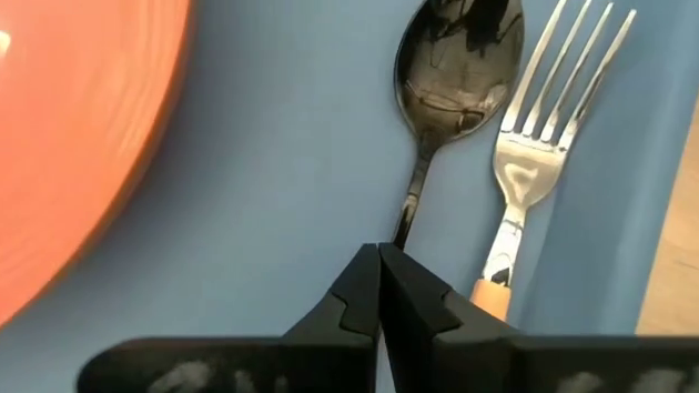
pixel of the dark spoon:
x=455, y=63
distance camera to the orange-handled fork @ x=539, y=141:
120 mm.
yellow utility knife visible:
No.
